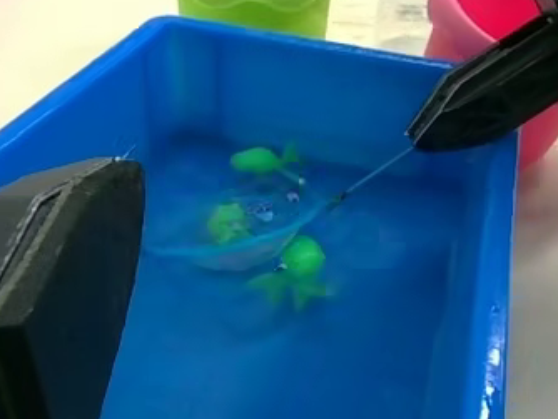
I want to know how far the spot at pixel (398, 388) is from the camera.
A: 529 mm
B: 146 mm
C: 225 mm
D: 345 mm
C

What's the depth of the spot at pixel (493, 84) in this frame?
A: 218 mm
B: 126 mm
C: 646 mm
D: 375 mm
A

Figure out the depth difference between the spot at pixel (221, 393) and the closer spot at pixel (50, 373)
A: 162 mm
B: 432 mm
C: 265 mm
A

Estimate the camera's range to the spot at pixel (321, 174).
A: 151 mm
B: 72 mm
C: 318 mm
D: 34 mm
C

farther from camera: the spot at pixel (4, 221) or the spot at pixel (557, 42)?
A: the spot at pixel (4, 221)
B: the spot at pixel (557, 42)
B

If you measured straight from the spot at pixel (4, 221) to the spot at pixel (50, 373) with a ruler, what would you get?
17 mm

